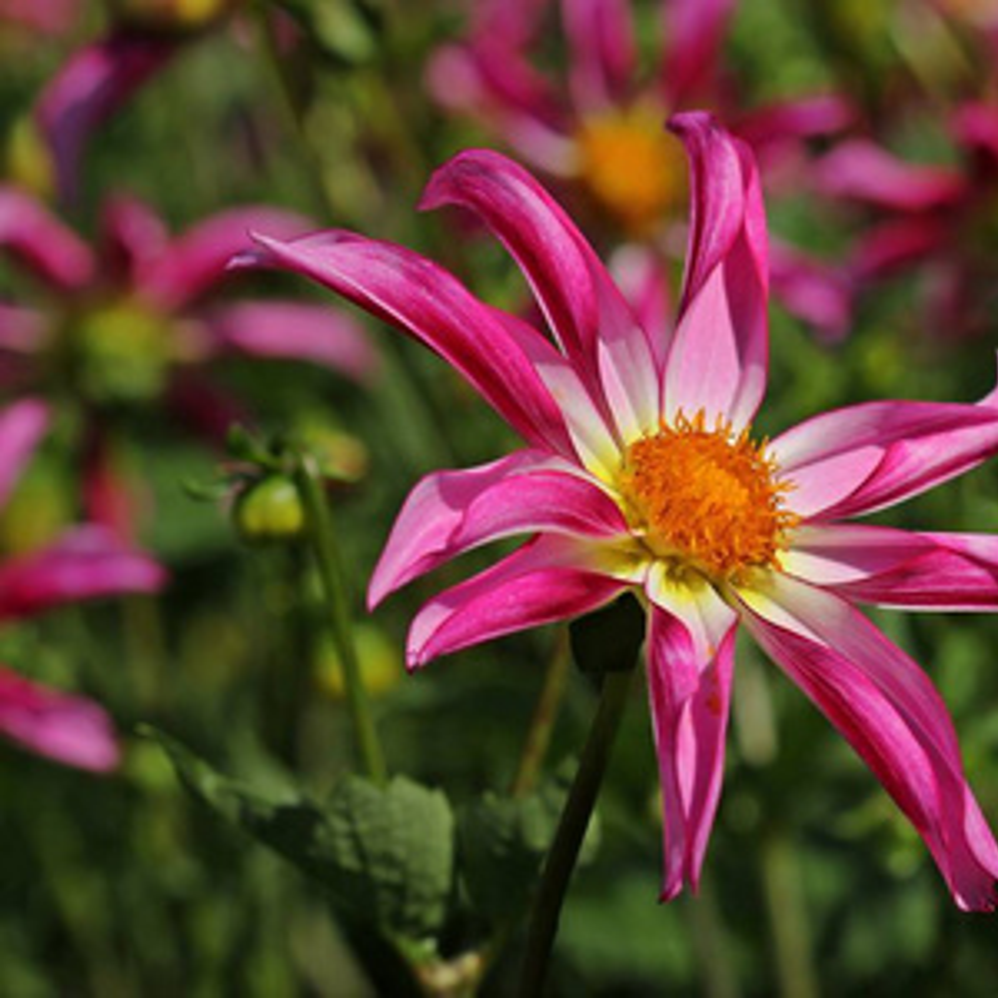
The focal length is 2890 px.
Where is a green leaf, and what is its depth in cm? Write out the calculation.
Location: (347, 839)
Endpoints: (148, 733), (450, 886)
Size in the image = sqrt((450 - 148)^2 + (886 - 733)^2) = 339 px
Physical size: about 3.9 cm
Distance = focal length * physical size / size in the image = 2890 * 3.9 / 339 = 33.2 cm
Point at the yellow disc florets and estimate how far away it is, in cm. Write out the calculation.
Location: (706, 497)
Endpoints: (633, 444), (780, 550)
Size in the image = sqrt((780 - 633)^2 + (550 - 444)^2) = 181 px
Physical size: about 2.2 cm
Distance = focal length * physical size / size in the image = 2890 * 2.2 / 181 = 35.1 cm
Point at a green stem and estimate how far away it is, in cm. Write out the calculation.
Location: (340, 617)
Endpoints: (304, 457), (377, 780)
Size in the image = sqrt((377 - 304)^2 + (780 - 457)^2) = 331 px
Physical size: about 3.9 cm
Distance = focal length * physical size / size in the image = 2890 * 3.9 / 331 = 34.1 cm
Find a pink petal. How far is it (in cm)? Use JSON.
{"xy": [973, 570], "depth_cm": 33.3}
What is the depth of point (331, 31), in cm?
44.4
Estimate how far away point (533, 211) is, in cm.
32.9
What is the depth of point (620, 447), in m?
0.356
